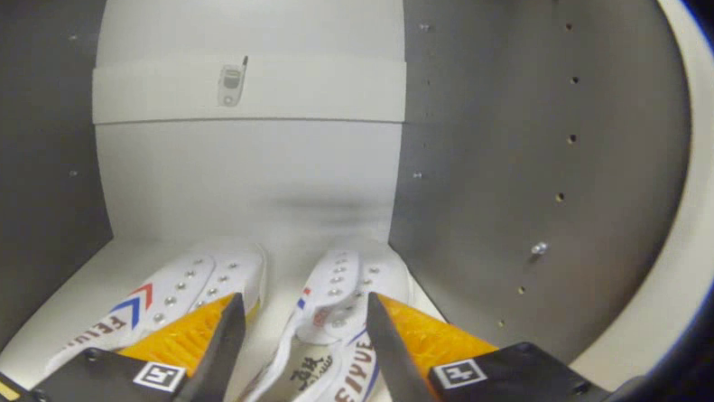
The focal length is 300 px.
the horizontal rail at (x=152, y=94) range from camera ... 22.8 cm.
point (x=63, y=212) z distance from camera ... 17.9 cm.
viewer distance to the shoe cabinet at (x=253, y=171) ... 28.7 cm.
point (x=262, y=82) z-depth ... 25.4 cm.
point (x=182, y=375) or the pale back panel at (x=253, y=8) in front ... Point (x=182, y=375).
